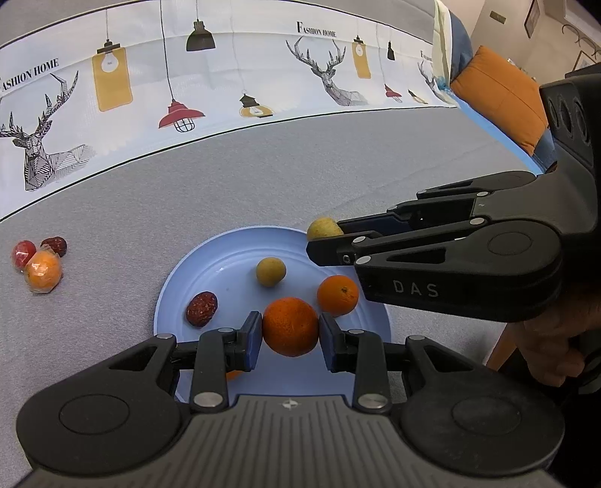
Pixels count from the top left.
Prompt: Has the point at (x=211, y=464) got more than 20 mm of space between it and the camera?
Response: Yes

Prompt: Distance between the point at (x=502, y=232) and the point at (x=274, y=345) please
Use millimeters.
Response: 121

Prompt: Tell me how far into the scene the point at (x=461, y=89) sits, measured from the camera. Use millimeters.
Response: 1002

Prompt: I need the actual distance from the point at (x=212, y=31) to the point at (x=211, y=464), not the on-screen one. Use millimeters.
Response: 576

